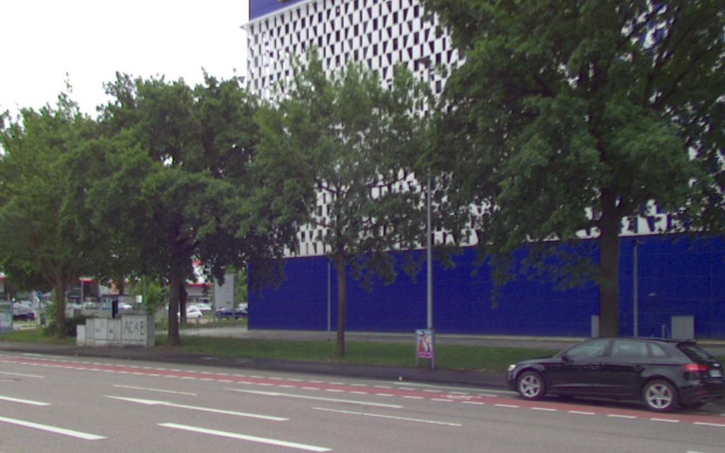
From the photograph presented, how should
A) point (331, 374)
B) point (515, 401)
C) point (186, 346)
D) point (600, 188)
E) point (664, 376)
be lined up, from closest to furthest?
point (664, 376), point (515, 401), point (600, 188), point (331, 374), point (186, 346)

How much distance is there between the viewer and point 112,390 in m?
15.5

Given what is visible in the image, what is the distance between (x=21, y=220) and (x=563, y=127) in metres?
30.5

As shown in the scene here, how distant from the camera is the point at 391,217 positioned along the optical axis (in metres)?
28.1

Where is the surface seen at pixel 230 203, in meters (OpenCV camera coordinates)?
(-4.98, -0.83, 27.74)

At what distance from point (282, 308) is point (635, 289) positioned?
2537 centimetres

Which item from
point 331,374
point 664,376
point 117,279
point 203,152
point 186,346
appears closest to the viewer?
point 664,376

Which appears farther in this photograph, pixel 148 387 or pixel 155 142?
pixel 155 142

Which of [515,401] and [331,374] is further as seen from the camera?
[331,374]

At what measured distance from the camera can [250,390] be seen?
1669 centimetres

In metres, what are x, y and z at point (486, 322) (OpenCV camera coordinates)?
(6.44, 4.99, 40.11)

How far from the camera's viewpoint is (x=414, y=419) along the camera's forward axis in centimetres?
1188

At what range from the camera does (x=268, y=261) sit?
34.2 meters

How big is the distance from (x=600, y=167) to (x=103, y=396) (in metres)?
12.3

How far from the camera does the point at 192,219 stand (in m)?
28.8

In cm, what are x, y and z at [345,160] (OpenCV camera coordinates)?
(-80, -266, 3150)

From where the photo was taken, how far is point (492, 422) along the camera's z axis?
12.0 m

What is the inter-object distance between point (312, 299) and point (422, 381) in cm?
2622

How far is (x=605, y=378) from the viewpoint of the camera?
49.8ft

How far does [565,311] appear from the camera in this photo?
37717 millimetres

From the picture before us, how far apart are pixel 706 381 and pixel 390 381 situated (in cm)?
974

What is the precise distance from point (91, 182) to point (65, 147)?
3.73 m

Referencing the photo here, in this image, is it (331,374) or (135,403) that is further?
(331,374)
